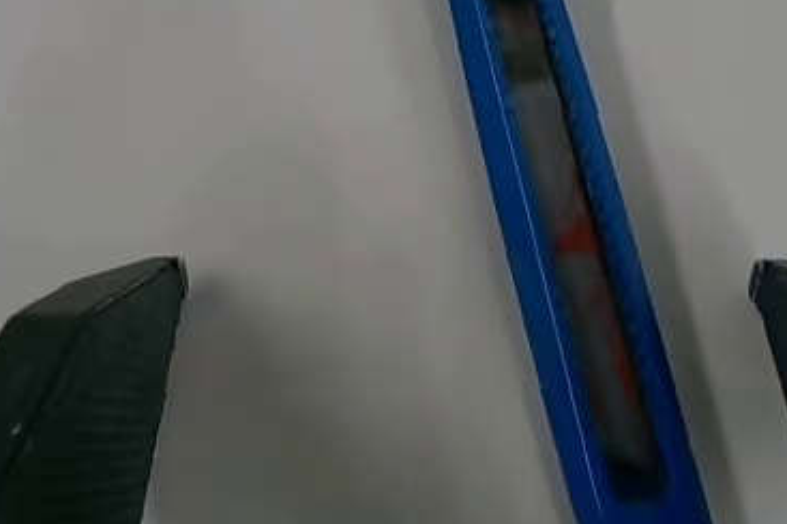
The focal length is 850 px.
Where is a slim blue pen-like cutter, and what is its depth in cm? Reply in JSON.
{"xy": [612, 400], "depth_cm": 10.1}
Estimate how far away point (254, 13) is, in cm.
11.9
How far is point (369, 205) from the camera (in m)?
0.11
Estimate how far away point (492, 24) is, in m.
0.12
